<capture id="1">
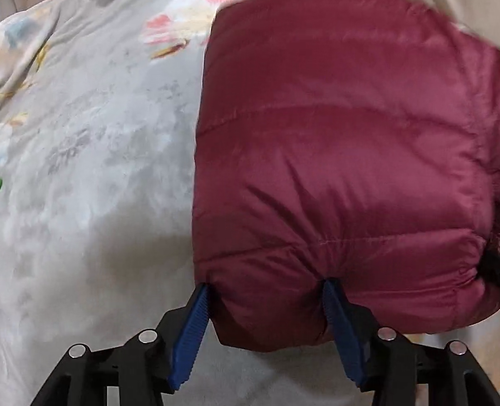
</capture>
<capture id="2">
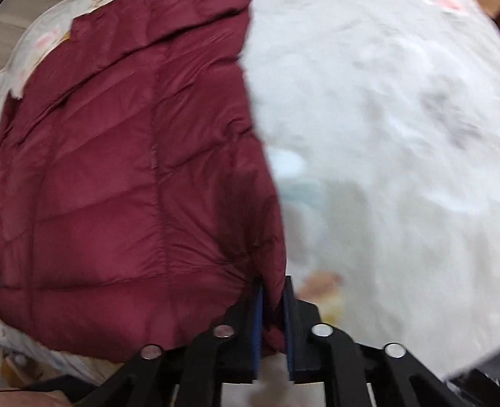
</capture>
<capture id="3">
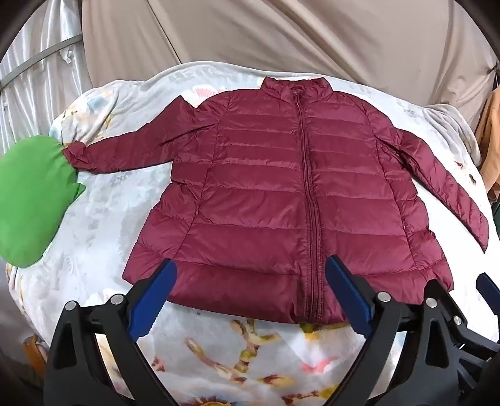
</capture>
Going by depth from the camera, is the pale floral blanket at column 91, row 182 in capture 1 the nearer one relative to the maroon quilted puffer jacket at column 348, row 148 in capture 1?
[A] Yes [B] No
B

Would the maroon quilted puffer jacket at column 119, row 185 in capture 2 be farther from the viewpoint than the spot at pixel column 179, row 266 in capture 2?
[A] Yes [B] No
A

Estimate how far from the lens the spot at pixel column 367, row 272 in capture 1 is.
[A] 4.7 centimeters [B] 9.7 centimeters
B

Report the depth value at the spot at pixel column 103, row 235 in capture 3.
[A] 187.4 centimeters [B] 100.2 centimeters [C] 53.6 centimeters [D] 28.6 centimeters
D

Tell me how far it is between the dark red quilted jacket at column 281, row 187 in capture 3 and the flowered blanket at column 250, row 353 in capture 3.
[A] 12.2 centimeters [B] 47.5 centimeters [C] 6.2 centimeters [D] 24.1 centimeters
D

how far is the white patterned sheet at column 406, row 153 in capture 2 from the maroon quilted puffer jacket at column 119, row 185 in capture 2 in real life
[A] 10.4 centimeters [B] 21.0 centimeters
B

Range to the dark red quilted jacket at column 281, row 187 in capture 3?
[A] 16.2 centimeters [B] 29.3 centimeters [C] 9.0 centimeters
B

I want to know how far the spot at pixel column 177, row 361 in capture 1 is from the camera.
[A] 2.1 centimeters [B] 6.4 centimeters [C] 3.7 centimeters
B

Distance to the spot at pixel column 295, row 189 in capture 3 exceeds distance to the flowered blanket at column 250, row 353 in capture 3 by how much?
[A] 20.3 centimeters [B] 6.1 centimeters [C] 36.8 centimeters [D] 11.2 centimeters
D

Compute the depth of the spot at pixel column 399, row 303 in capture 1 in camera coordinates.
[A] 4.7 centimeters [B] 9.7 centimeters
B

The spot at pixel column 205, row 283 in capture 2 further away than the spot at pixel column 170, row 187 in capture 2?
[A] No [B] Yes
A

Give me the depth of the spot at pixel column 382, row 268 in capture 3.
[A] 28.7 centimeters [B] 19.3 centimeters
B

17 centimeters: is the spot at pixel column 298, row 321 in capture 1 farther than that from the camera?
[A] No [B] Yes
A

